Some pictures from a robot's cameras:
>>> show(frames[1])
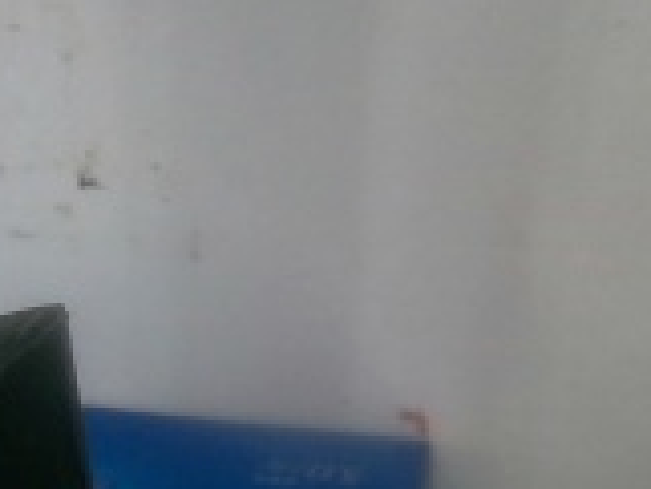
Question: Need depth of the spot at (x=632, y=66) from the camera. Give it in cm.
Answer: From the lens, the spot at (x=632, y=66) is about 25.5 cm away.

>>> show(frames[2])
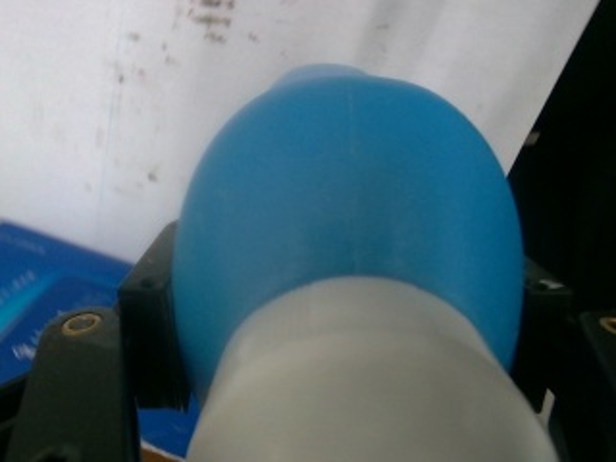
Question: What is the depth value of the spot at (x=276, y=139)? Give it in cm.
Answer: Measured from the camera, the spot at (x=276, y=139) is 8.2 cm away.

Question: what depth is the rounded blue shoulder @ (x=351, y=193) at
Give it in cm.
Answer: The range from the camera to the rounded blue shoulder @ (x=351, y=193) is 7.8 cm.

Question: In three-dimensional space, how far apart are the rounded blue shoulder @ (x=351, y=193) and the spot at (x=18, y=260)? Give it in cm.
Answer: A string stretched from the rounded blue shoulder @ (x=351, y=193) to the spot at (x=18, y=260) would measure 32.8 cm.

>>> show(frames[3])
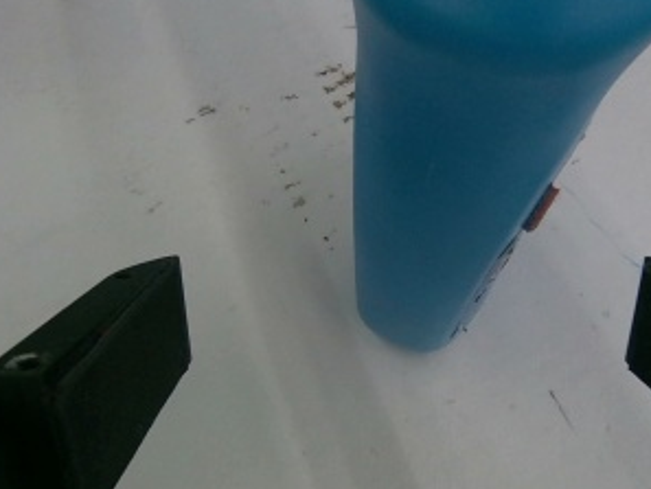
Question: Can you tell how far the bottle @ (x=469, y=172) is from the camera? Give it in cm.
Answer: In camera coordinates, the bottle @ (x=469, y=172) has a depth of 8.1 cm.

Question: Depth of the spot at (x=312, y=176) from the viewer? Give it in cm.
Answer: In camera coordinates, the spot at (x=312, y=176) has a depth of 23.0 cm.

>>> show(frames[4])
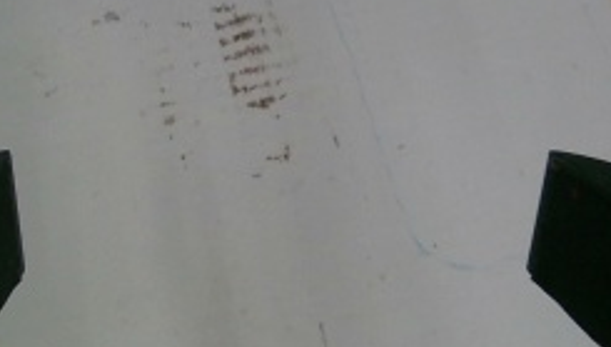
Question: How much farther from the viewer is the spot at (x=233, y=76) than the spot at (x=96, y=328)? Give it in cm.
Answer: The spot at (x=233, y=76) is farther from the camera than the spot at (x=96, y=328) by 5.7 cm.

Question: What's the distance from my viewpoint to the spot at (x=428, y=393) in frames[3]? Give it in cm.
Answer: The camera depth at the spot at (x=428, y=393) in frames[3] is 18.4 cm.

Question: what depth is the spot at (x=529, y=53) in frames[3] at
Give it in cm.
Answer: From the look of it, the spot at (x=529, y=53) in frames[3] is 5.8 cm from the camera.

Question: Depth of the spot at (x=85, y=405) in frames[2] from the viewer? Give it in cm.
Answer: From the lens, the spot at (x=85, y=405) in frames[2] is about 6.2 cm away.

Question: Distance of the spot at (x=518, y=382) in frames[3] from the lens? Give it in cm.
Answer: The camera depth at the spot at (x=518, y=382) in frames[3] is 18.2 cm.

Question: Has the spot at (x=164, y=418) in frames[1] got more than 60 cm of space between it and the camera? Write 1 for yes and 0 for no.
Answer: 0

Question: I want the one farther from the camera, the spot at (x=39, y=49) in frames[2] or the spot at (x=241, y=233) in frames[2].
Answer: Of the two, the spot at (x=39, y=49) in frames[2] and the spot at (x=241, y=233) in frames[2], the farther is the spot at (x=39, y=49) in frames[2].

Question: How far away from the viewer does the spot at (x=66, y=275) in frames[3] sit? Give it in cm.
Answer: The range from the camera to the spot at (x=66, y=275) in frames[3] is 21.9 cm.

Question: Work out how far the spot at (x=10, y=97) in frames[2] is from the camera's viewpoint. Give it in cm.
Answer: The estimated depth of the spot at (x=10, y=97) in frames[2] from the camera is 31.1 cm.

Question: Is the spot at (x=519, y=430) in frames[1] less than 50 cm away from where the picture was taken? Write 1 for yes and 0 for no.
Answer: 1

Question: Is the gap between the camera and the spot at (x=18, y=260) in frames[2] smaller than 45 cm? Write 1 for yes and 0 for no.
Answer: 1

